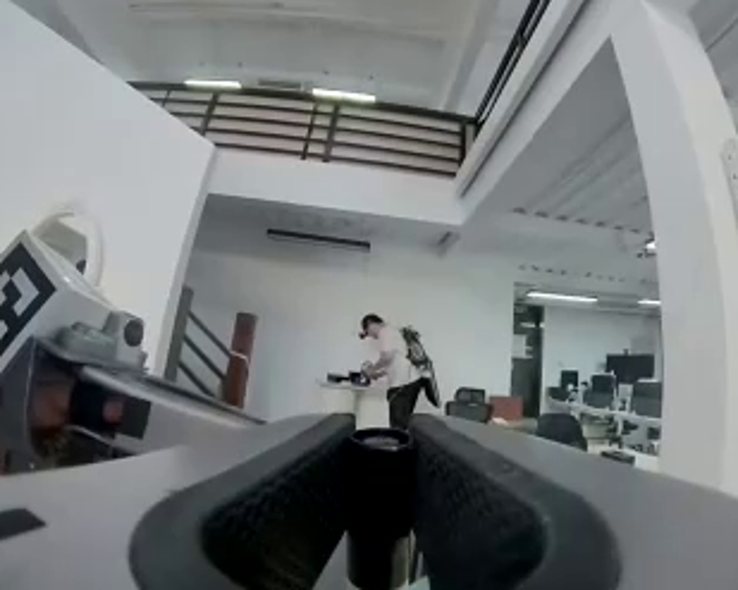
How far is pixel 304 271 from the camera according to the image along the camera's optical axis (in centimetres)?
440.8

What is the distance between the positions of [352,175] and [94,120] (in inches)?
88.22

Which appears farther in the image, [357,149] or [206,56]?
[206,56]

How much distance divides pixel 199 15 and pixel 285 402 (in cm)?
647.1

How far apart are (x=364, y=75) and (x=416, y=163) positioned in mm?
3840

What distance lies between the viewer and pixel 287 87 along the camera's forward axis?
6574 mm

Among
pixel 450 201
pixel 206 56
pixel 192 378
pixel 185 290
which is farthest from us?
pixel 206 56

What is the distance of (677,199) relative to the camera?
0.800 meters

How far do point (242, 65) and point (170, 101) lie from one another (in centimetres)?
346.2

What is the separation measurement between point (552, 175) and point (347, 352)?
291.7cm

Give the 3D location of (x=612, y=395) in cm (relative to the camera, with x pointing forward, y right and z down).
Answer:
(468.7, 354.4, 156.1)

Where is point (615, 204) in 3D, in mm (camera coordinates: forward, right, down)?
(2901, 2307, -799)

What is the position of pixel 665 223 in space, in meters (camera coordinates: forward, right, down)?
(0.852, 0.859, -0.185)

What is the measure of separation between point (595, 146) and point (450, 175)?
5.224 feet

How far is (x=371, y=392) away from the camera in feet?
13.502

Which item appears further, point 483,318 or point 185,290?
point 483,318

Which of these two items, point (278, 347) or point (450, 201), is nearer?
point (450, 201)

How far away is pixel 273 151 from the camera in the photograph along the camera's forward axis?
11.495ft

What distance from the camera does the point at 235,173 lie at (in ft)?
11.040

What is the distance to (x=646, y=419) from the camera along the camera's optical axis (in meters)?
3.739

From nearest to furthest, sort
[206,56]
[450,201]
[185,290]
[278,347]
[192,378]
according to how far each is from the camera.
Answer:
[185,290]
[192,378]
[450,201]
[278,347]
[206,56]

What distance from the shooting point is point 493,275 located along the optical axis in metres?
4.499

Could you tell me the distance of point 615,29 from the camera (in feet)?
3.237
